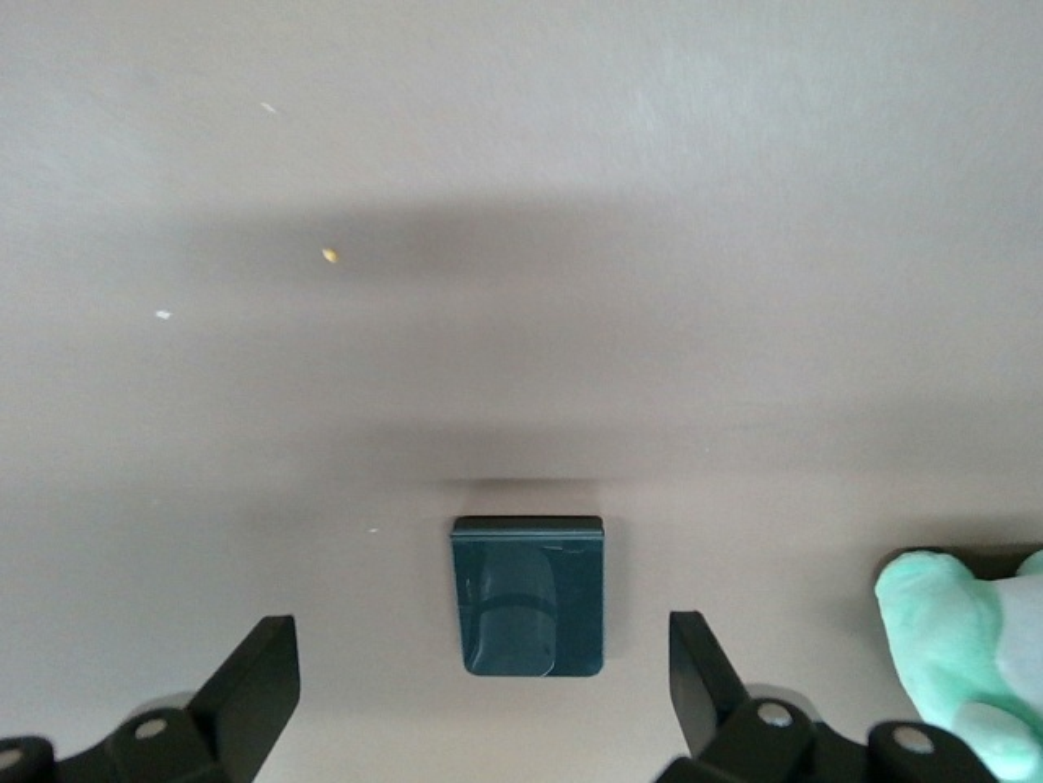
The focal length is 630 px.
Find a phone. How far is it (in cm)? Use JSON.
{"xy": [530, 596], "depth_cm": 29.1}
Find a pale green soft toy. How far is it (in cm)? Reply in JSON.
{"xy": [962, 654], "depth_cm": 23.5}
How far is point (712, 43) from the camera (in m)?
0.23
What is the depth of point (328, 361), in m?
0.28
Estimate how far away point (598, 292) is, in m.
0.26
